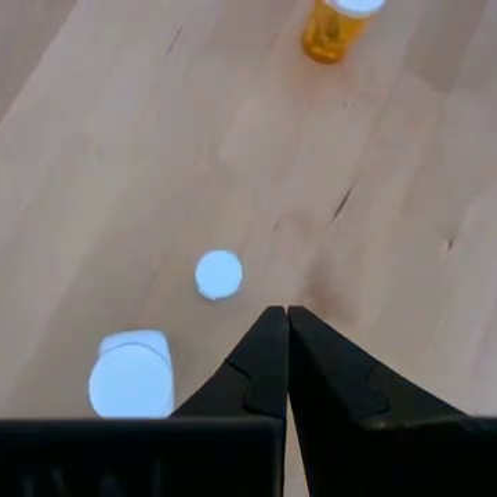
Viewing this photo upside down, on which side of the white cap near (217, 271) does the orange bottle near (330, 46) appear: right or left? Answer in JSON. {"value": "left"}
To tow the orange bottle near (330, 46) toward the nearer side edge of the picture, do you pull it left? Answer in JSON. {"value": "no"}
